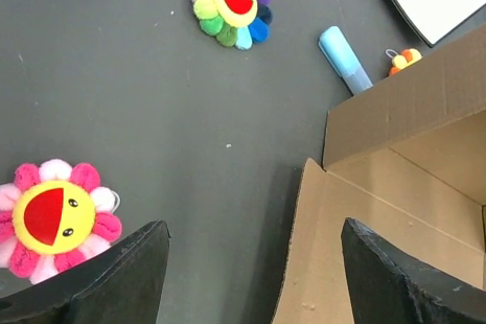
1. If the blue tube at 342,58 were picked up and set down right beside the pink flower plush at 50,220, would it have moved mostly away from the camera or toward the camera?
toward the camera
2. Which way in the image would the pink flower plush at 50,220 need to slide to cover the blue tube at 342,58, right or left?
right
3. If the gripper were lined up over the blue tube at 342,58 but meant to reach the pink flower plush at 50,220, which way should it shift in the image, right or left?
left
